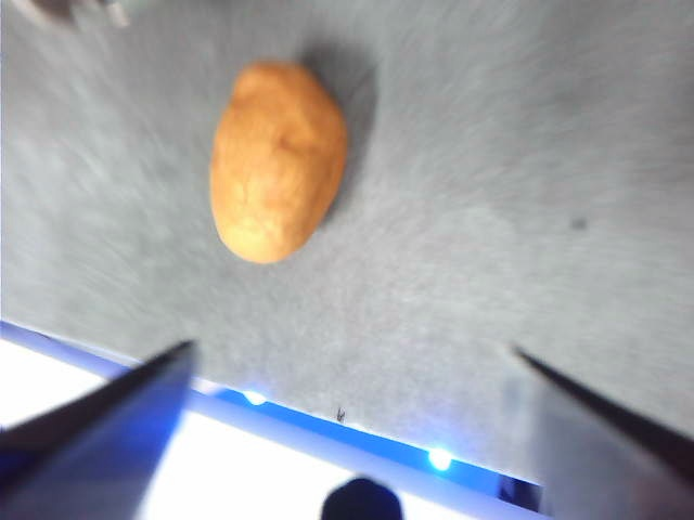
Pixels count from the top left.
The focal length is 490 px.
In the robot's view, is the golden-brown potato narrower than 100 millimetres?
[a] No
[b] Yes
b
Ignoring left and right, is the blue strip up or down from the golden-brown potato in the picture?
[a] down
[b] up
a
